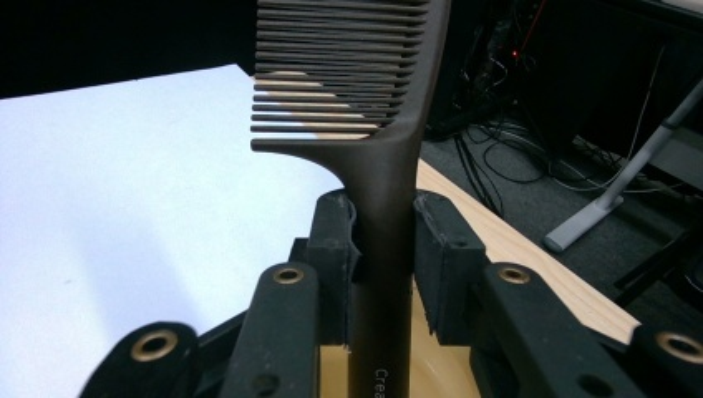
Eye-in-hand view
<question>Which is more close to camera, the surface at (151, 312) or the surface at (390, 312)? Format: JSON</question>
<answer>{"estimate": "surface at (390, 312)"}</answer>
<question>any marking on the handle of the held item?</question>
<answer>pale lettering starting with "Crea"</answer>
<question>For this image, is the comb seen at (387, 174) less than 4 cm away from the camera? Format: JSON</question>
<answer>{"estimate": false}</answer>
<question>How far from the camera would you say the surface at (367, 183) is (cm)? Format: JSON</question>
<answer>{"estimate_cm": 8.5}</answer>
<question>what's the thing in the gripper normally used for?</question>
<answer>It's used for combing and styling hair.</answer>
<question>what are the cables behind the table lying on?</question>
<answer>the grey carpeted floor</answer>
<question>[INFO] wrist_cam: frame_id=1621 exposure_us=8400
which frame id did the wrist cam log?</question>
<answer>1621</answer>
